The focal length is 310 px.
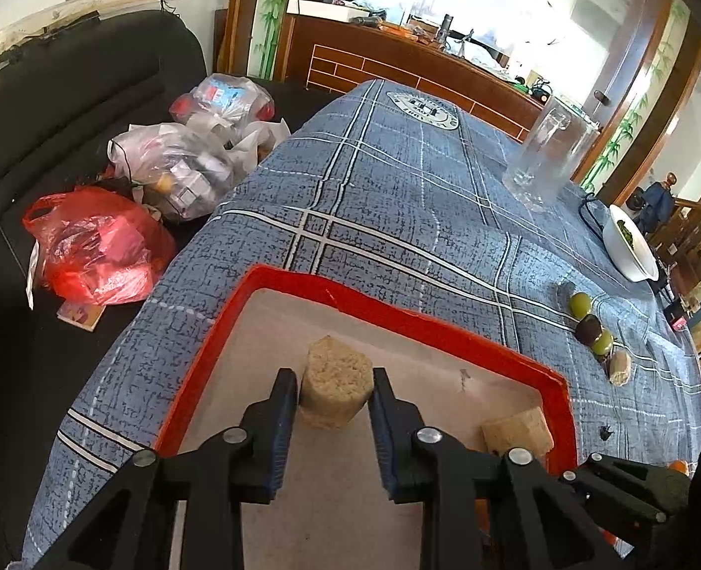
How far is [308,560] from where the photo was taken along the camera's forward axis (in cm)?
8.4

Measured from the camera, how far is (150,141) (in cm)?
48.5

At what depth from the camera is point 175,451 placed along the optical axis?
0.086m

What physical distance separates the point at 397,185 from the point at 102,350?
51.0 cm

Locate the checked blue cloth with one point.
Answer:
(397, 195)

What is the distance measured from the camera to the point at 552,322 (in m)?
0.226

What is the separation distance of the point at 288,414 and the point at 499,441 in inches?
4.29

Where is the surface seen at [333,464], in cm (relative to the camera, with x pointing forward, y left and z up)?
(11.4, 0.6, -7.6)

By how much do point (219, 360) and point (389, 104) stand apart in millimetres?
423

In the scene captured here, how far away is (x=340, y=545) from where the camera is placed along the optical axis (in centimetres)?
9.2

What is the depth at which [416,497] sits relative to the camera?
0.063 meters

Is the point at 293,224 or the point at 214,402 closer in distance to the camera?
the point at 214,402

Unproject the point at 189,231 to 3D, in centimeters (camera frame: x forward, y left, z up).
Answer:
(56.4, 32.8, 11.3)

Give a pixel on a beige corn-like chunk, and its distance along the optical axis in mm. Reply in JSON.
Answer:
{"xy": [335, 388], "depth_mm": 101}

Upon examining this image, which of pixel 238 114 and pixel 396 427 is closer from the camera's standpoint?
pixel 396 427

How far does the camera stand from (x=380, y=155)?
0.953 ft

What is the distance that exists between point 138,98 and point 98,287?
1.911ft

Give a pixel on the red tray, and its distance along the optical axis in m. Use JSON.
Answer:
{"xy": [439, 322], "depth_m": 0.146}

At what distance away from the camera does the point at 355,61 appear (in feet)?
2.789

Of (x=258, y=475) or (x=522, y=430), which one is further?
(x=522, y=430)
